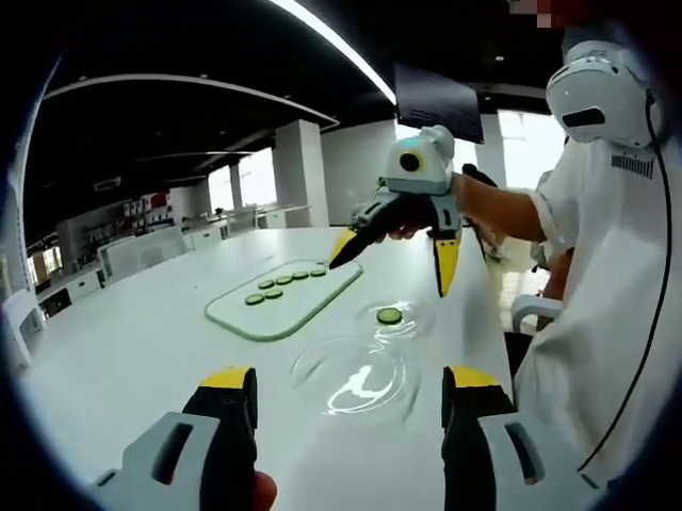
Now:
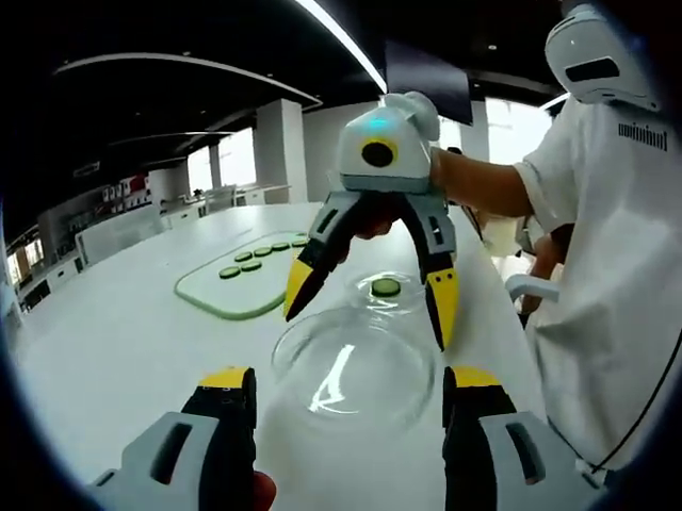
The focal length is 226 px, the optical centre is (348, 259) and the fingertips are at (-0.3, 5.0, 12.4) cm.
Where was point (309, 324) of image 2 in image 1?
[322, 347]
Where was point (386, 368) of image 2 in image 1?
[387, 388]
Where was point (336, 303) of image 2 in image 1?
[345, 331]
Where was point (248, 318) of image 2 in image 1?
[272, 341]
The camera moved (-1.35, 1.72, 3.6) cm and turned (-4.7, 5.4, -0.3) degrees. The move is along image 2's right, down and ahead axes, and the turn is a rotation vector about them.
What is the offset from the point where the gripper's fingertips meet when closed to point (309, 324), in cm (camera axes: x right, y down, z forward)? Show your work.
In image 1: (322, 347)
Lens distortion: small
With the camera's turn undone = (322, 347) rotated by (4.7, -5.4, 0.3) degrees = (301, 327)
Parallax in x = 301 - 309 = -8 px, too small to triangulate
Depth by eye ≈ 20.0 cm
Right of the camera ≈ -3.6 cm
Down from the camera ≈ 5.9 cm
From the fingertips = (right, down, depth) - fingertips = (-3.6, 5.9, 20.0) - (-0.3, 5.0, 12.4) = (-3.3, 0.9, 7.6) cm
Between the fingers? no
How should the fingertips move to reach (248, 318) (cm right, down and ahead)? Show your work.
In image 1: (272, 341)
Lens distortion: small
With the camera's turn undone = (272, 341) rotated by (4.7, -5.4, 0.3) degrees = (249, 323)
Parallax in y = 323 - 318 = 5 px, too small to triangulate
Depth by eye ≈ 20.7 cm
Right of the camera ≈ -10.1 cm
Down from the camera ≈ 6.0 cm
From the fingertips = (right, down, depth) - fingertips = (-10.1, 6.0, 20.7) - (-0.3, 5.0, 12.4) = (-9.8, 1.0, 8.3) cm
Between the fingers? no
